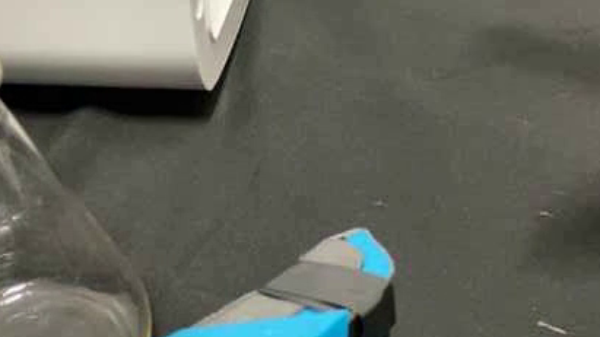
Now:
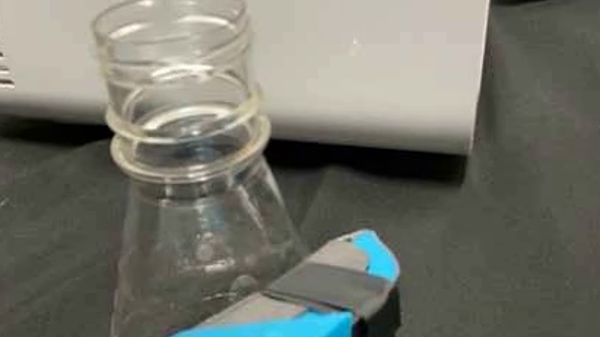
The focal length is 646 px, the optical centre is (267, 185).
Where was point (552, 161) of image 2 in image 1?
[295, 94]
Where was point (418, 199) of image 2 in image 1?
[165, 136]
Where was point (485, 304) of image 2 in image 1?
[204, 225]
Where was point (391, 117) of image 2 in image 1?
[126, 55]
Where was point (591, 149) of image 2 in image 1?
[332, 82]
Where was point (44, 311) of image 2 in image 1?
out of view
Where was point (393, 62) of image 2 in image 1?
out of view
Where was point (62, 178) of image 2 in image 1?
out of view
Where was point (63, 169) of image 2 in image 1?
out of view
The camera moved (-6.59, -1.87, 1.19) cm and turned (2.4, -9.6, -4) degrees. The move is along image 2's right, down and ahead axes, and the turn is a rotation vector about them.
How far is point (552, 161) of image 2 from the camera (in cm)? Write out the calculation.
Match in image 1: (295, 94)
Lens distortion: small
Without the rotation = (295, 94) rotated by (-2.4, 9.6, 4) degrees = (410, 126)
Parallax in x = 410 - 552 = -142 px
Pixels from centre = 410 - 267 = 143 px
Depth = (focal length × move right - pixels from centre × move ahead) / parallax = (646 × (-6.59) - 143 × 1.19) / (-142) = (-4257.14 - 170.17) / (-142) = -4427.31 / (-142) = 31.2 cm
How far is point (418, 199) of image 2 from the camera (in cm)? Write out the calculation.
Match in image 1: (165, 136)
Lens distortion: small
Without the rotation = (165, 136) rotated by (-2.4, 9.6, 4) degrees = (277, 160)
Parallax in x = 277 - 418 = -141 px
Pixels from centre = 277 - 267 = 10 px
Depth = (focal length × move right - pixels from centre × move ahead) / parallax = (646 × (-6.59) - 10 × 1.19) / (-141) = (-4257.14 - 11.9) / (-141) = -4269.04 / (-141) = 30.3 cm
